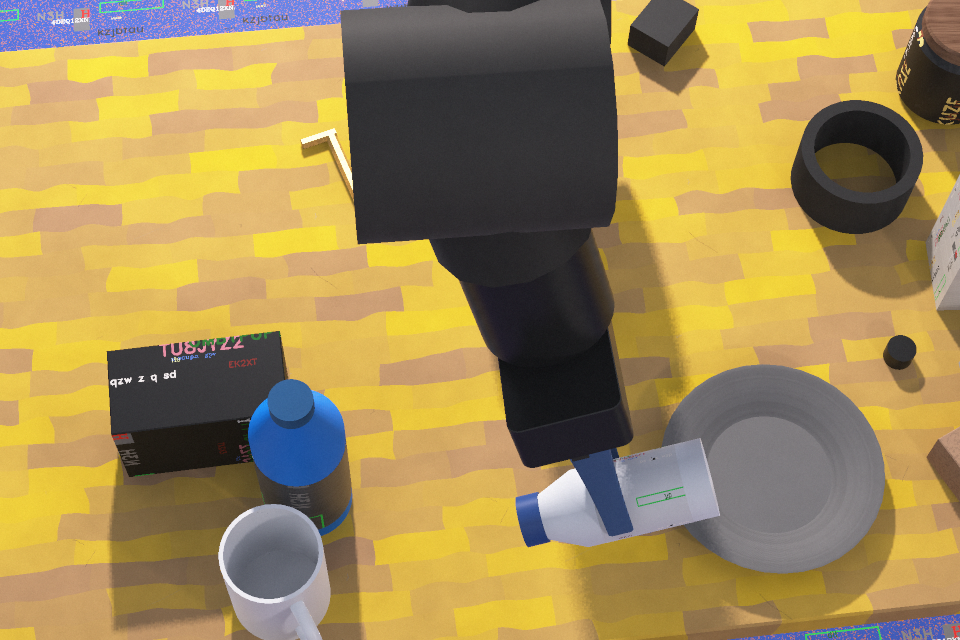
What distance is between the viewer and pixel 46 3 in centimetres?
235.6

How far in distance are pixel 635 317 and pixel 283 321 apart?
27.3cm

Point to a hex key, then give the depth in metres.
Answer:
(336, 152), 1.433 metres

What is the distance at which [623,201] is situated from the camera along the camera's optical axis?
56.20 inches

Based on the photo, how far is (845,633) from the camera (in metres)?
1.99

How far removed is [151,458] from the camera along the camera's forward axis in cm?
128.7

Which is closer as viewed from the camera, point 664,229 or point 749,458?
point 749,458

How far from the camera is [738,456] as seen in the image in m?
1.32

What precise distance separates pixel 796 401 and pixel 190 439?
452 mm

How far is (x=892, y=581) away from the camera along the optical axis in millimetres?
1288

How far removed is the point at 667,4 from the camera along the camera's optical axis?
4.861ft

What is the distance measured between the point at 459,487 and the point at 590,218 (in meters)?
0.55

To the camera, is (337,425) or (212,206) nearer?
(337,425)

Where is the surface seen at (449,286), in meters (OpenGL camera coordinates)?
(-0.024, 0.026, -1.389)

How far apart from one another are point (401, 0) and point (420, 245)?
1034mm

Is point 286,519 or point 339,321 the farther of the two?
point 339,321

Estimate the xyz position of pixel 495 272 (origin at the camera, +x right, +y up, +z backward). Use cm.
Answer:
(0.7, 2.2, -82.9)

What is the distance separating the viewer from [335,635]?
4.139 ft
